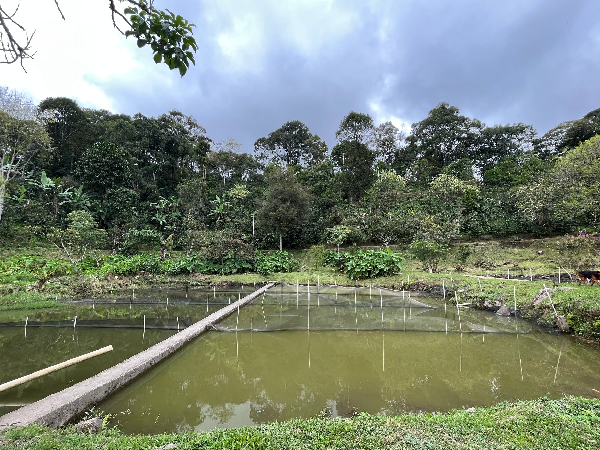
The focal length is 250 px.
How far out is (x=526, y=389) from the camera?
2864 mm

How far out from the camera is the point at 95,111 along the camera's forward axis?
29.0 metres

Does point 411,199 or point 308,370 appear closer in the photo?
point 308,370

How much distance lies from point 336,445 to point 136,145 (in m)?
29.4

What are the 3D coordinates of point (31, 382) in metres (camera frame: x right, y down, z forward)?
(-3.40, 2.00, 3.13)

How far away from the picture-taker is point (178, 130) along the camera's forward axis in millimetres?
27486

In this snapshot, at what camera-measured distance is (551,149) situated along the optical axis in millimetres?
22982

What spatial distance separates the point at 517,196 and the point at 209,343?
1871 centimetres

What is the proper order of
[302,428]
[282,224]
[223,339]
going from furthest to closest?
[282,224] > [223,339] > [302,428]

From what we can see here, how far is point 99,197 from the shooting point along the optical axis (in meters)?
19.2

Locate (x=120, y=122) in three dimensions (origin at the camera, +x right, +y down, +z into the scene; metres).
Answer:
(-18.20, -10.37, 25.91)

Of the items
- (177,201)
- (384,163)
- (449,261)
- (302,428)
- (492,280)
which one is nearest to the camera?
(302,428)

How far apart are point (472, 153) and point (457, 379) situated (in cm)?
2819

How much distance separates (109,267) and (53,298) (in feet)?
11.8

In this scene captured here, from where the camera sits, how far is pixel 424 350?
406cm

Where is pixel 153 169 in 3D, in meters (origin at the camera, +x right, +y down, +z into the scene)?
(-14.89, -5.60, 25.79)

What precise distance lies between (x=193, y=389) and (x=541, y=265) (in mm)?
12698

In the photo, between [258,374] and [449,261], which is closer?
[258,374]

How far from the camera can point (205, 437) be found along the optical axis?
188cm

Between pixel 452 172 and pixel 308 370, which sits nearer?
pixel 308 370

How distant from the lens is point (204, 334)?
16.0ft

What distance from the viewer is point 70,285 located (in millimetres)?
8742

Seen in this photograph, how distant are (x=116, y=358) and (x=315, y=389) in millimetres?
3102
